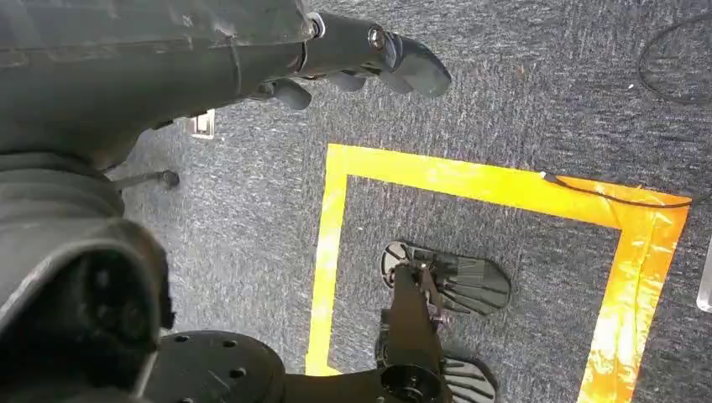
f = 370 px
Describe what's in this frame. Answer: A downward view of black robot parts, including a hand and two feet, over a grey carpet marked with a yellow-orange tape outline.
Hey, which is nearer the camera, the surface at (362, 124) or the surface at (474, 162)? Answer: the surface at (474, 162)
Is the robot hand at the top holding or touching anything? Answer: No, it doesn't appear to be holding anything.
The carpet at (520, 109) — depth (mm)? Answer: 554 mm
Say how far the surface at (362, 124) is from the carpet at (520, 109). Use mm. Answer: 293 mm
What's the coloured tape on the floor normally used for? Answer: Marking out an area
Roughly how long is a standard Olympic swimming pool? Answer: An Olympic pool is 50 metres long.
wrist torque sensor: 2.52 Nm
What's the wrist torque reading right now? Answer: 2.52 Nm
